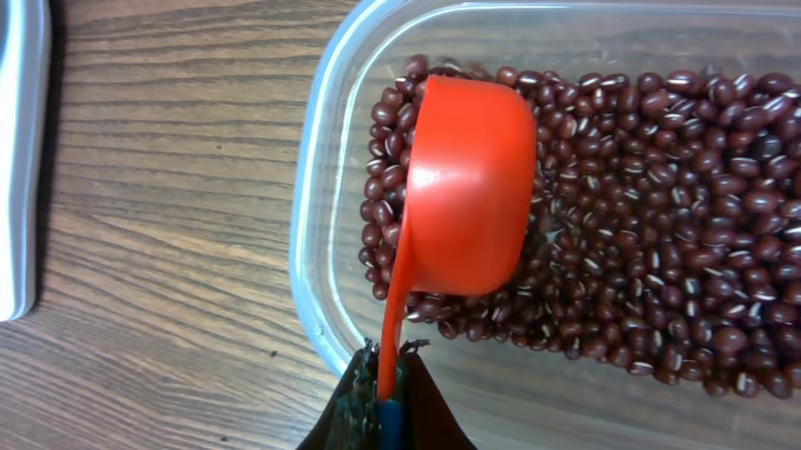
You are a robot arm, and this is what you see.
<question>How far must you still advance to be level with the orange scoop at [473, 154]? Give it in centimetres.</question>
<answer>1.9 centimetres</answer>
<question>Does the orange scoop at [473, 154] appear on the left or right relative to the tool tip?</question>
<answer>Right</answer>
